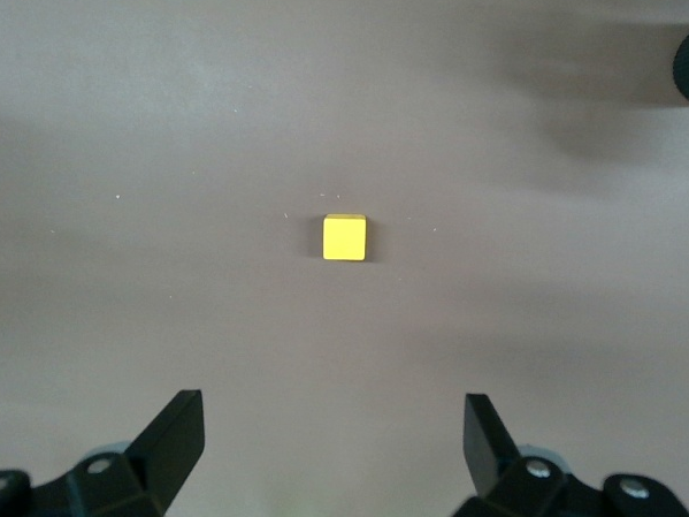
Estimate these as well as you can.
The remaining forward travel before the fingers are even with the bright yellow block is 37.2 cm.
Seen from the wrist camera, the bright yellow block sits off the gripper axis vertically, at 3.2 cm up.
